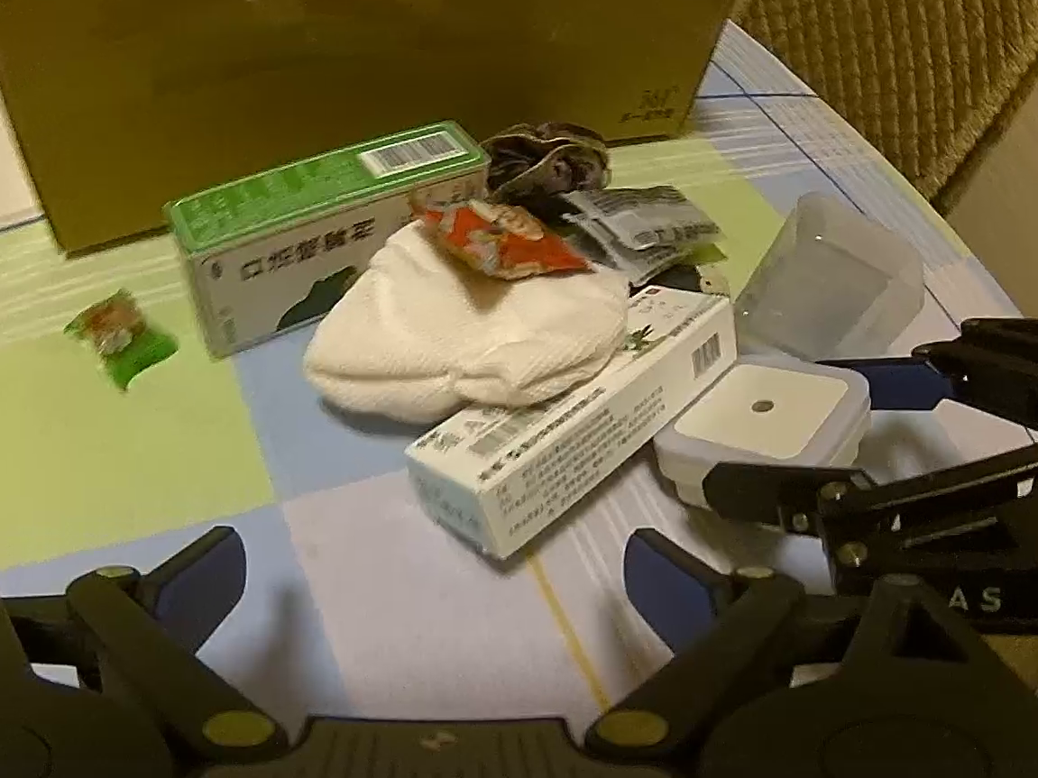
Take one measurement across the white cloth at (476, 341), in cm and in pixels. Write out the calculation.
Real size ≈ 8.4 cm
Edges: (337, 305), (596, 372)
Size in pixels = sqrt((596 - 337)^2 + (372 - 305)^2) = 268 px
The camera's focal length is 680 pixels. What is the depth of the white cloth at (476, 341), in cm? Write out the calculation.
Depth = focal length * real size / size in pixels = 680 * 8.4 / 268 = 21.3 cm
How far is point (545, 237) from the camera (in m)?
0.218
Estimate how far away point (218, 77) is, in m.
0.223
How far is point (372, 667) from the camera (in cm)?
18.6
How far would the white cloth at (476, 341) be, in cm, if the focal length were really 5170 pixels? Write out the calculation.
Depth = focal length * real size / size in pixels = 5170 * 8.4 / 268 = 162.0 cm
